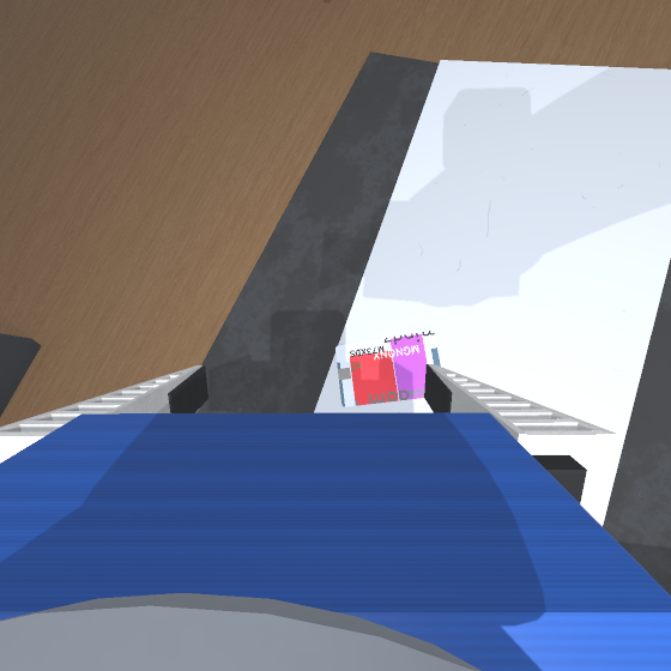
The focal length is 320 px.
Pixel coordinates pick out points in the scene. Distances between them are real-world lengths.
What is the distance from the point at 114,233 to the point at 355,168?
5.003 feet

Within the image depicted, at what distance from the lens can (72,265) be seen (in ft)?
4.764

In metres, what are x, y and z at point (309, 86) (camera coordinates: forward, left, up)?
(1.312, 0.106, 1.023)

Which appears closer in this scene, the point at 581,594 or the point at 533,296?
the point at 581,594

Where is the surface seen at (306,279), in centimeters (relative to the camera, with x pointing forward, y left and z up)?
(30.9, 2.8, 5.4)

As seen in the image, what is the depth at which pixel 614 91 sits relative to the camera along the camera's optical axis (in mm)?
269

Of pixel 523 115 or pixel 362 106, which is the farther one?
pixel 362 106

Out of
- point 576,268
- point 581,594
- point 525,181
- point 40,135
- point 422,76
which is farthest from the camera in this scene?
point 40,135

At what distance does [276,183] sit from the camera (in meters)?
1.260

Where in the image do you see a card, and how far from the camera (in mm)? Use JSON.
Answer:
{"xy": [385, 368], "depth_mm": 271}

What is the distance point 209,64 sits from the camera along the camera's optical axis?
1.486 m

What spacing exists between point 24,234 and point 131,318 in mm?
862

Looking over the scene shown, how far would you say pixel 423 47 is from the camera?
3.980ft

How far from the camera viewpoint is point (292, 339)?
300 mm

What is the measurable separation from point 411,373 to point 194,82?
186.5 cm

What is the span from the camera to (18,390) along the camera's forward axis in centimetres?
138.6

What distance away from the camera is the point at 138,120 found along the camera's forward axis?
1.531 metres

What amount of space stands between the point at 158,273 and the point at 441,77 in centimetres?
130.7
